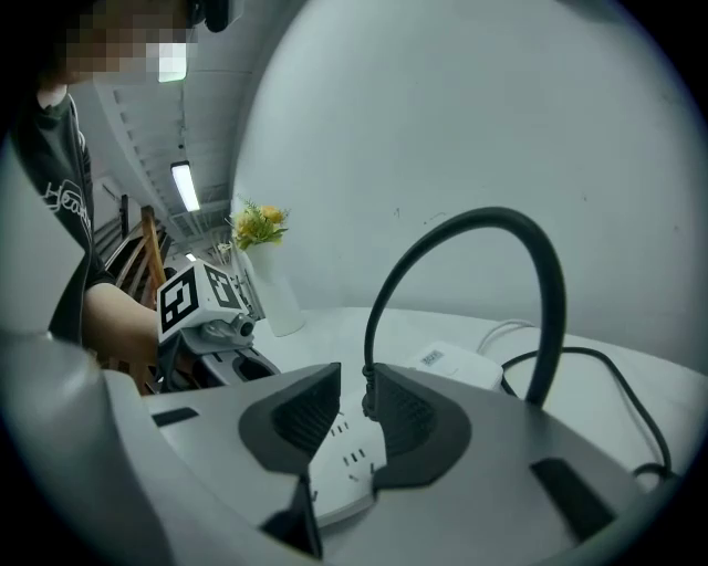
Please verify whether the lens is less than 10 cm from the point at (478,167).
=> no
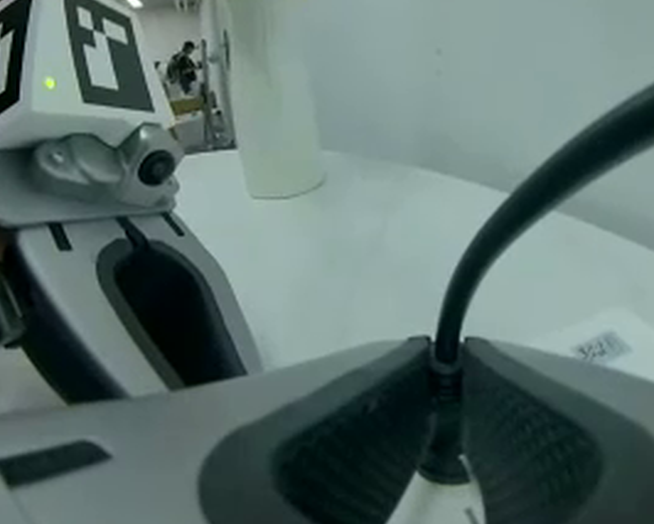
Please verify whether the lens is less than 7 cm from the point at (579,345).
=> no
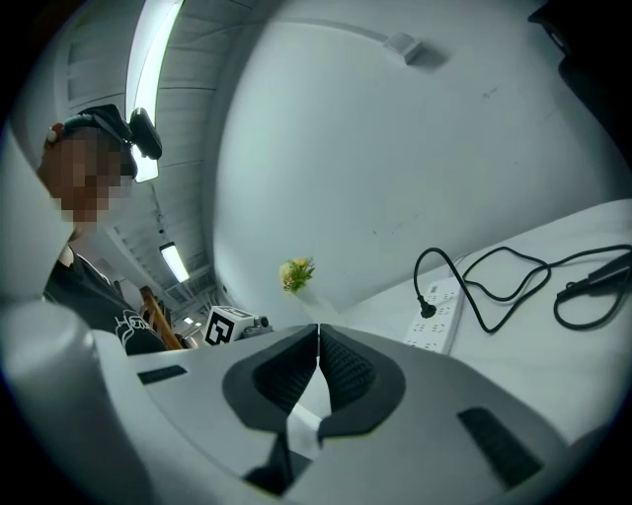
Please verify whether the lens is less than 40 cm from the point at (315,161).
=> no
